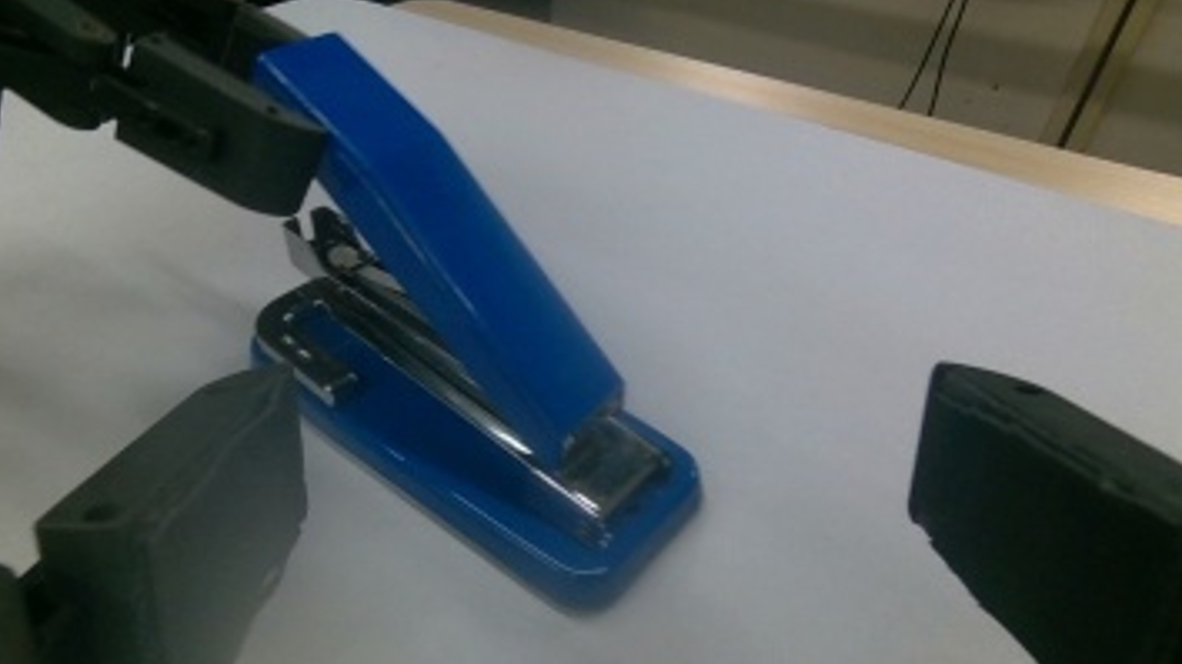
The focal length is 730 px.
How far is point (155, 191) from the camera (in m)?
0.306
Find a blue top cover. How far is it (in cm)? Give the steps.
Location: (402, 185)
Opposite edges: (293, 45), (583, 421)
Size in the image = √((583 - 293)² + (421 - 45)²) = 475 px
Physical size ≈ 10.6 cm
Distance = focal length · physical size / size in the image = 730 · 10.6 / 475 = 16.3 cm
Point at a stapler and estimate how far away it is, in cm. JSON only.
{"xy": [409, 281], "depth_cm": 15.9}
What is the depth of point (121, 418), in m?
0.203
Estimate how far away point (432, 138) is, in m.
0.164
